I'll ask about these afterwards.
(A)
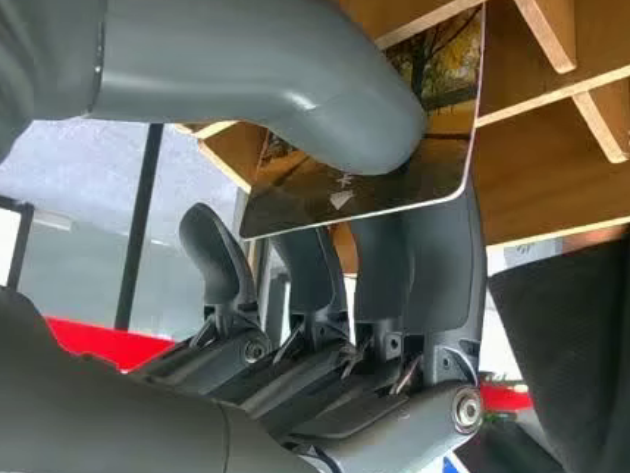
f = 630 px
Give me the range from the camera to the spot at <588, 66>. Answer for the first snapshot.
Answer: 4.6 inches.
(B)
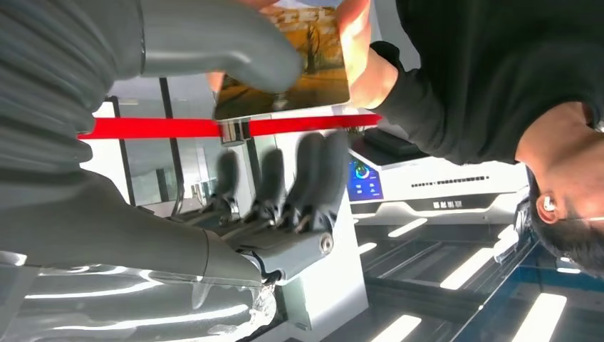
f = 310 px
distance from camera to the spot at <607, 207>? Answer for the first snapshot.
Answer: 5.3 inches.
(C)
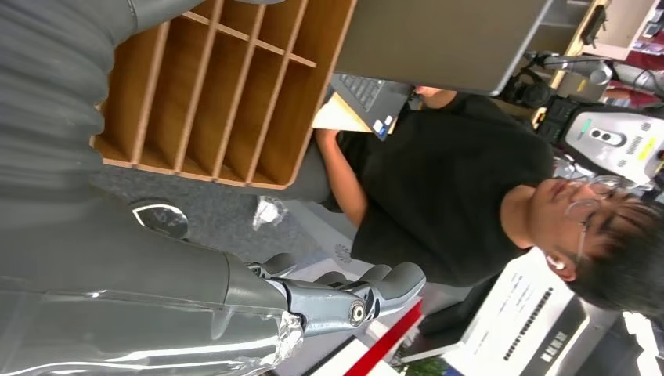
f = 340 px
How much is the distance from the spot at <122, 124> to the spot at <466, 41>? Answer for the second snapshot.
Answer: 28.4 inches.
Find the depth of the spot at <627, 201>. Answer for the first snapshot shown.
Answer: 5.1 inches.
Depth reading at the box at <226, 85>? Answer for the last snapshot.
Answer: 9.0 inches.
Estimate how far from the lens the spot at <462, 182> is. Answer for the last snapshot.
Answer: 29.7 inches.
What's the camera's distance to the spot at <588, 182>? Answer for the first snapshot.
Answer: 5.5 inches.
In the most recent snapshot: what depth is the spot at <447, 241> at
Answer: 29.4 inches.
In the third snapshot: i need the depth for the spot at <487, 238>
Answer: 28.6 inches.
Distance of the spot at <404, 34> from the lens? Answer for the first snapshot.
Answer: 5.0 inches.
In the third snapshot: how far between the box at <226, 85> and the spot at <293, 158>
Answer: 2.8 inches.
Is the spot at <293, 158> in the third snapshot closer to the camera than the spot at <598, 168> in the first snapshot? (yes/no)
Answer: No.
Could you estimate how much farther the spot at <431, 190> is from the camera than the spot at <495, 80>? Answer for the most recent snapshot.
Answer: 20.8 inches.
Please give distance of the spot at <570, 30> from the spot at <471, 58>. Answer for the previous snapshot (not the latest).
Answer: 5.6 inches.
